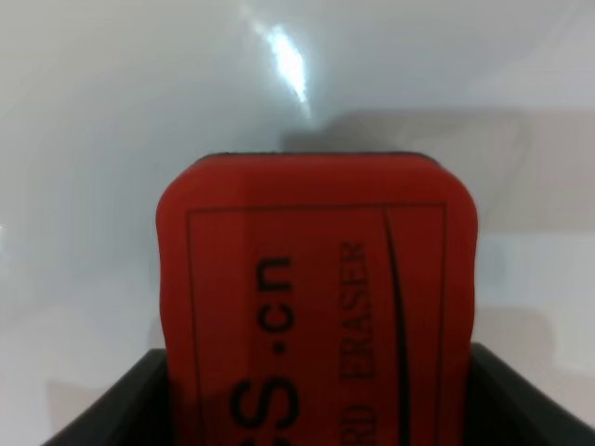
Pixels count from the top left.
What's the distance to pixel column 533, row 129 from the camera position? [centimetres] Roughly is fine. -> ~14 centimetres.
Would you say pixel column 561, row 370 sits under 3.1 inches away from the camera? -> No.
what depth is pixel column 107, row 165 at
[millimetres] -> ~142 millimetres.
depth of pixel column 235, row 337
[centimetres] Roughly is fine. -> ~9 centimetres.
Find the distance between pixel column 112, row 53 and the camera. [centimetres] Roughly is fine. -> ~14 centimetres.
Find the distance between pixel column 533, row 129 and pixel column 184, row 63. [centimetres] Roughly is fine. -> ~9 centimetres.
